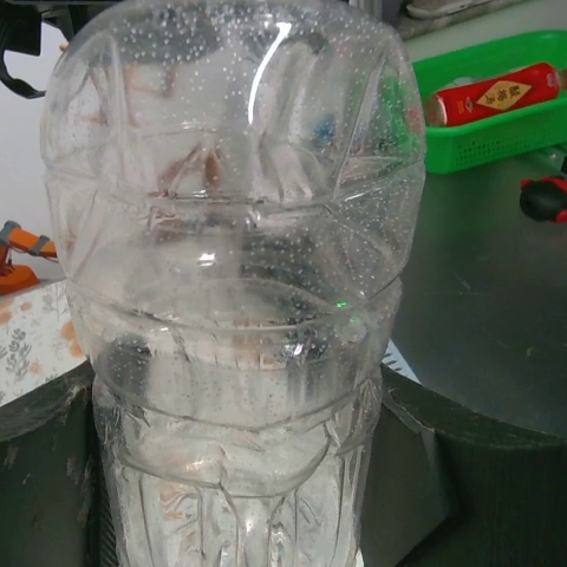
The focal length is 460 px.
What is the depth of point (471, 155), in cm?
69.9
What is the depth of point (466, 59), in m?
0.808
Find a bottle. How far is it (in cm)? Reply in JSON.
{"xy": [536, 83], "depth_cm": 64.9}
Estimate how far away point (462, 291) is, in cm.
57.0
